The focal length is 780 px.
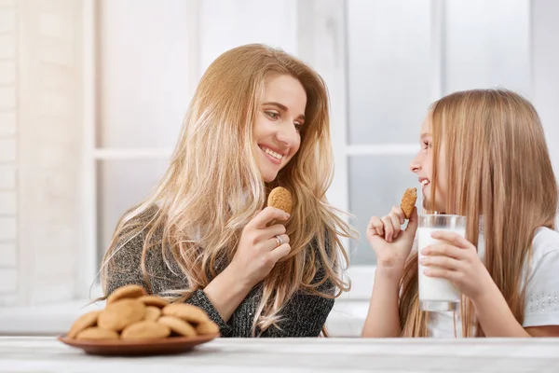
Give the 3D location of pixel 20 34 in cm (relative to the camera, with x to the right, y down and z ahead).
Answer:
(-103, -60, 309)

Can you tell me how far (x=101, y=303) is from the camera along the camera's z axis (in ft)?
9.89

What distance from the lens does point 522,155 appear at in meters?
1.89

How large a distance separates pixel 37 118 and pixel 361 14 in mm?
1351

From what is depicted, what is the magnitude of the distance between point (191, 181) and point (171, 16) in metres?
1.36

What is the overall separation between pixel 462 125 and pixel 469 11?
122 centimetres

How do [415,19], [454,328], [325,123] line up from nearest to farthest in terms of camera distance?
[454,328] < [325,123] < [415,19]

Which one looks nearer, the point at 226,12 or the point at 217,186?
the point at 217,186

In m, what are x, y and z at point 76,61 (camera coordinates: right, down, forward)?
(-0.84, -0.52, 3.21)

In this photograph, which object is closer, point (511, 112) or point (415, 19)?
point (511, 112)

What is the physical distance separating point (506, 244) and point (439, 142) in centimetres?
30

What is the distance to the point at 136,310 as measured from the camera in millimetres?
1013

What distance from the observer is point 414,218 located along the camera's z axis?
6.61 ft

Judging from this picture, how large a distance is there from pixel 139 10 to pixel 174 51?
249 mm

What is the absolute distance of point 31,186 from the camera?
309cm

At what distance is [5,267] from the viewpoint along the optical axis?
3100 mm

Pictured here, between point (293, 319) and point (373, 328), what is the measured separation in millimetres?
198

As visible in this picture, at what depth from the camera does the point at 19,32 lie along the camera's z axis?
10.2ft

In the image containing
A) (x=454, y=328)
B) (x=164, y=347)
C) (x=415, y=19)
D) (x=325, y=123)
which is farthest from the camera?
(x=415, y=19)

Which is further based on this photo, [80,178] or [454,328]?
[80,178]

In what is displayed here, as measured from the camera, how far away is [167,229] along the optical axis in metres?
1.97

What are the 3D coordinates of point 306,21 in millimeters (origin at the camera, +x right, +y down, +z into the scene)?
(102, -631, 2982)

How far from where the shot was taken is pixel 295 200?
212 cm
